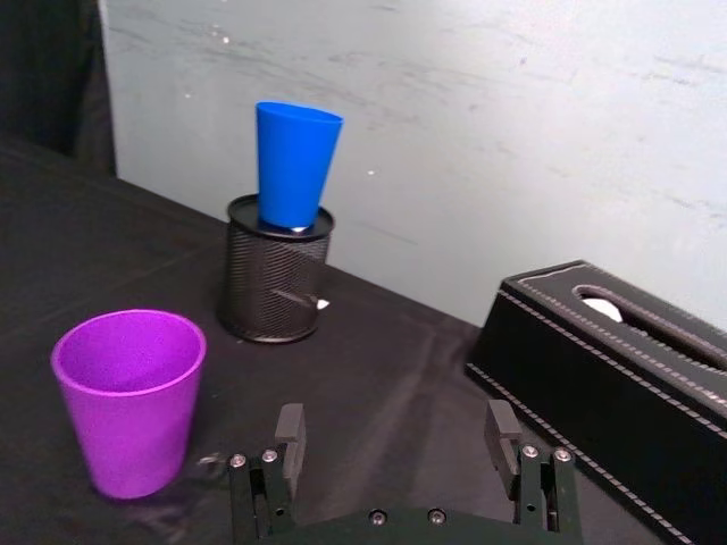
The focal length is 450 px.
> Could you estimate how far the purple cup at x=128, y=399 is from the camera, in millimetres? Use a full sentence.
From the viewpoint of this photo, the purple cup at x=128, y=399 is 181 mm away.
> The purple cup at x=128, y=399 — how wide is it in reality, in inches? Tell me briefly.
The width of the purple cup at x=128, y=399 is 2.2 in.
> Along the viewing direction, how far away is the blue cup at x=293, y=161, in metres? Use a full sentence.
The distance from the camera to the blue cup at x=293, y=161 is 0.306 m.
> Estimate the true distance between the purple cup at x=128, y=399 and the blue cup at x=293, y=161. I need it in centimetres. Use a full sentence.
The actual distance between the purple cup at x=128, y=399 and the blue cup at x=293, y=161 is close to 18.5 cm.
